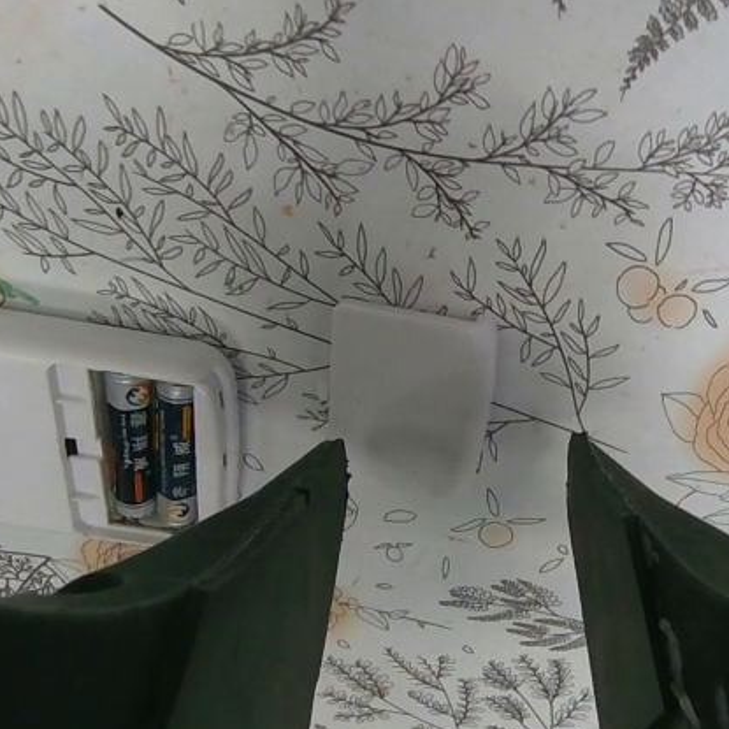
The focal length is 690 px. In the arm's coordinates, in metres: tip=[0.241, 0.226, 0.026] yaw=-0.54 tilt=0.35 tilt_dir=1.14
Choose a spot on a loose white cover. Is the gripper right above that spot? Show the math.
Loose white cover: at (410, 390)
Spot straight below the gripper: (459, 419)
Gap right in the picture ≈ -0.011 m
Gap up in the picture ≈ 0.007 m
Picture right, in the arm's axes = (cos(yaw), sin(yaw)) = (cos(-0.54), sin(-0.54)) = (0.858, -0.514)
Picture up, in the arm's axes = (-sin(yaw), cos(yaw)) = (0.514, 0.858)
Move = gap right × picture right + gap up × picture up = -0.011 × (0.858, -0.514) + 0.007 × (0.514, 0.858) = (-0.006, 0.012) m
Goal = tip + move = (0.241, 0.226) + (-0.006, 0.012) = (0.235, 0.238) m
Length of the move = √((-0.006)² + 0.012²) = 0.013 m
Lined up (within 0.02 m)? 0.013 < 0.02, so yes
